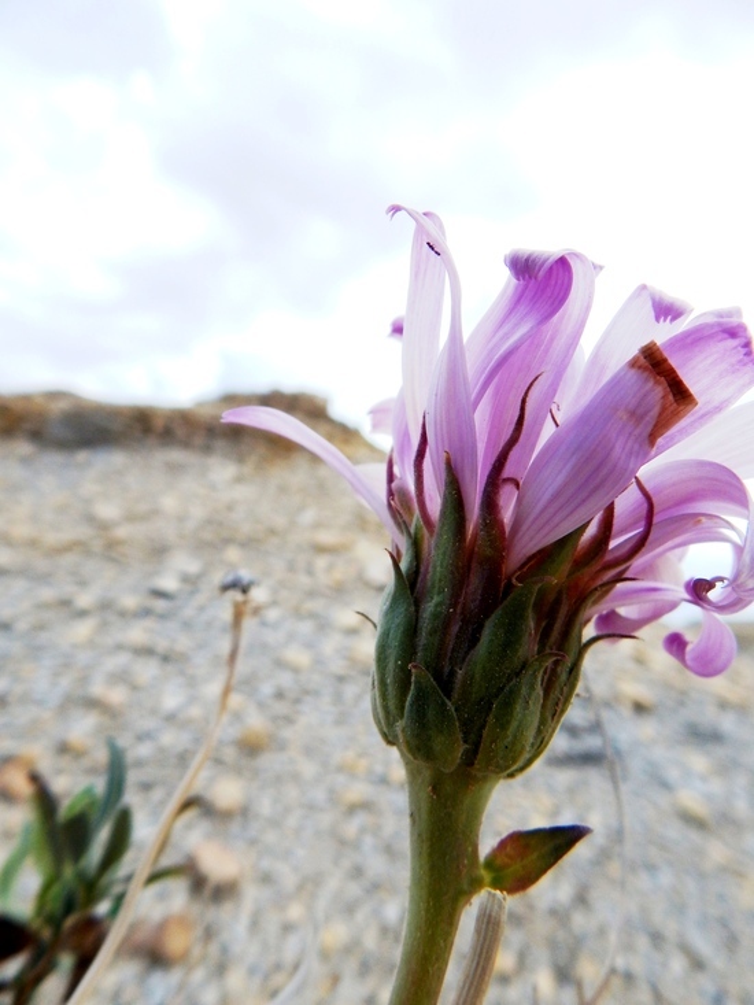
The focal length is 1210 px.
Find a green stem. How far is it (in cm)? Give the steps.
Position in the image: (439, 872)
Opposite edges: (420, 1004), (458, 768)
Size in the image = √((458 - 420)² + (1004 - 768)²) = 239 px
Real size ≈ 1.7 cm
Depth = focal length × real size / size in the image = 1210 × 1.7 / 239 = 8.6 cm
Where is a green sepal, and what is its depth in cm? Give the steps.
Position in the image: (442, 580)
Opposite edges: (431, 671), (447, 457)
Size in the image = √((447 - 431)² + (671 - 457)²) = 215 px
Real size ≈ 1.5 cm
Depth = focal length × real size / size in the image = 1210 × 1.5 / 215 = 8.4 cm
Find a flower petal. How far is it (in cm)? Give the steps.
Position in the image: (448, 376)
Opposite edges: (427, 214), (468, 513)
Size in the image = √((468 - 427)² + (513 - 214)²) = 302 px
Real size ≈ 2.1 cm
Depth = focal length × real size / size in the image = 1210 × 2.1 / 302 = 8.4 cm
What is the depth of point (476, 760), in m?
0.083
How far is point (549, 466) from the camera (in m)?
0.082
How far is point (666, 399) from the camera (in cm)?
7.7
